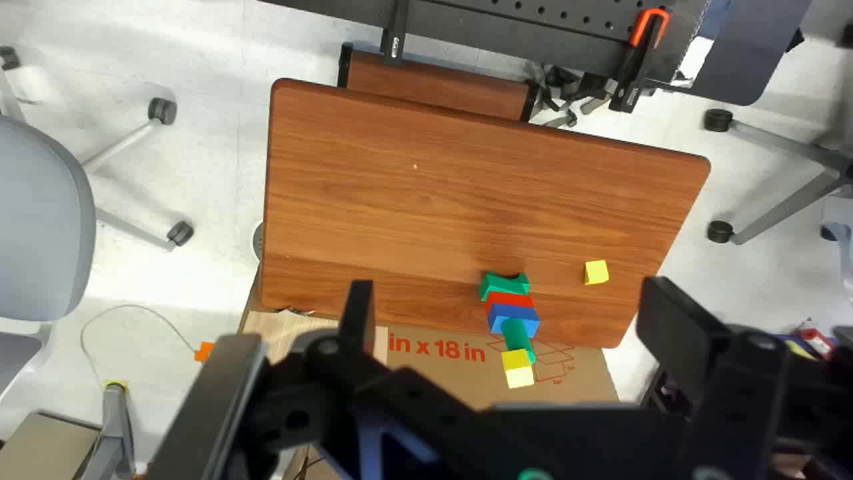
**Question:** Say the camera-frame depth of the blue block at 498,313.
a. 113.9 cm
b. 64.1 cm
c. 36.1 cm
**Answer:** b.

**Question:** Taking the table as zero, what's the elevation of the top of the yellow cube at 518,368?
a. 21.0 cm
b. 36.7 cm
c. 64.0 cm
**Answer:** a.

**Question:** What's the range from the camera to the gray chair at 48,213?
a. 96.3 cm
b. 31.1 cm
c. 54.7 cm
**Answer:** a.

